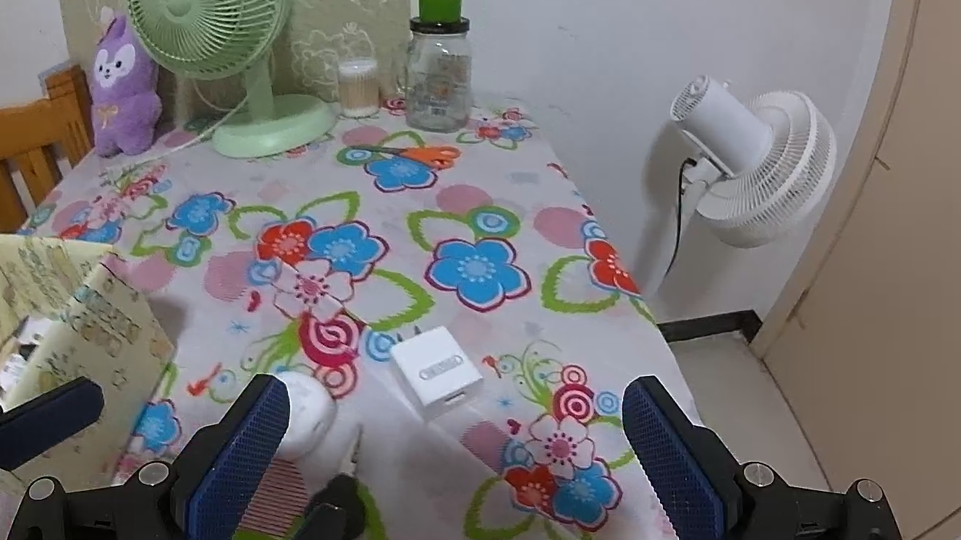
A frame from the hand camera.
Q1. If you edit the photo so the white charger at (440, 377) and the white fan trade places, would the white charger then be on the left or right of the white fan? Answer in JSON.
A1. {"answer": "right"}

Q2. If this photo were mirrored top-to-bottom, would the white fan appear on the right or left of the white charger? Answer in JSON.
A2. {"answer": "right"}

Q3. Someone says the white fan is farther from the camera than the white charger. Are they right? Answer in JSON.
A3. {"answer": "yes"}

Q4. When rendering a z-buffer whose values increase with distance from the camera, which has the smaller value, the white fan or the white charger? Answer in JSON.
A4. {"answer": "the white charger"}

